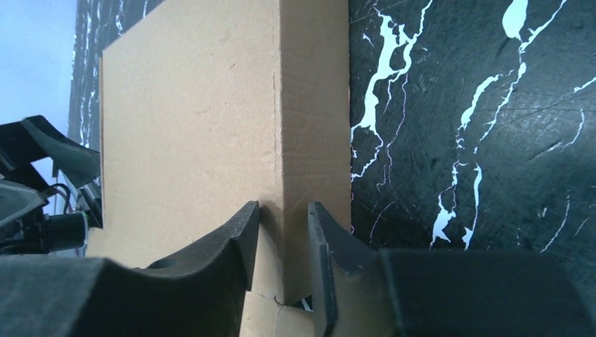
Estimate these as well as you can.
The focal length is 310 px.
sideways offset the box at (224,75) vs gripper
Left: 3.3 cm.
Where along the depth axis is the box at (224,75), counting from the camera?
Roughly 17.0 cm.
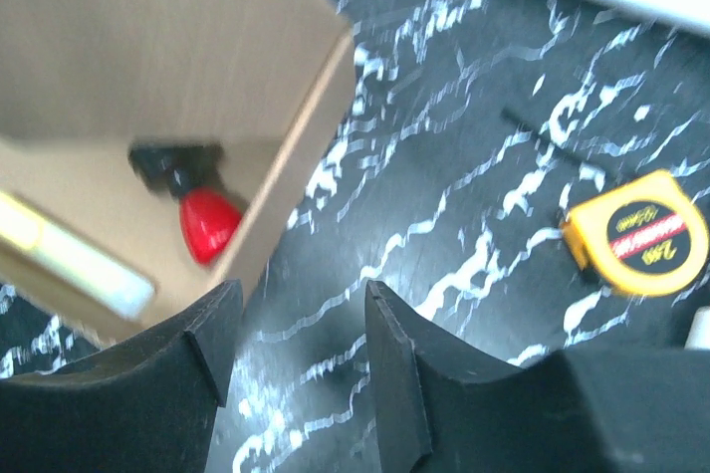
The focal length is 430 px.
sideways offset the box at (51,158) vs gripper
Left: 16.4 cm.
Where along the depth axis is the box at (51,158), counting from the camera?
Roughly 27.3 cm.
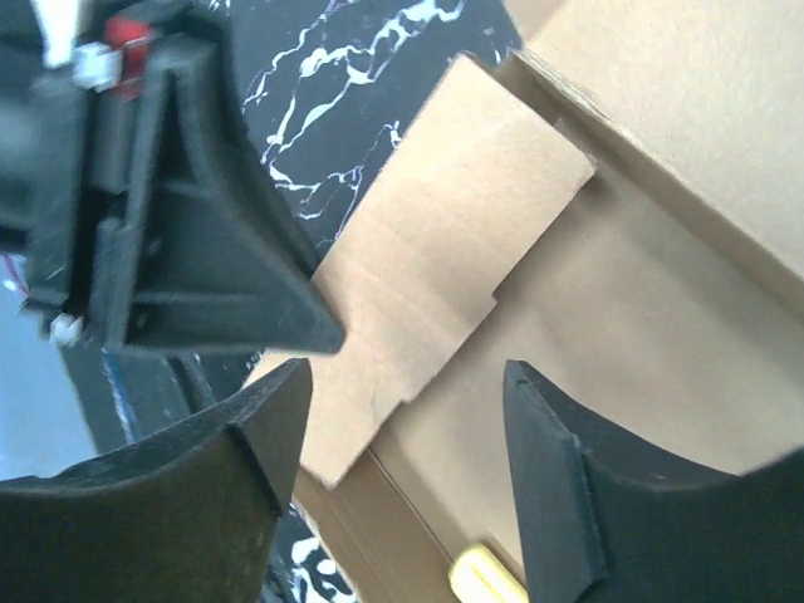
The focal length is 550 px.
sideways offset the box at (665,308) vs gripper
Right: 9.6 cm.
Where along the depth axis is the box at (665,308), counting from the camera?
Roughly 20.3 cm.
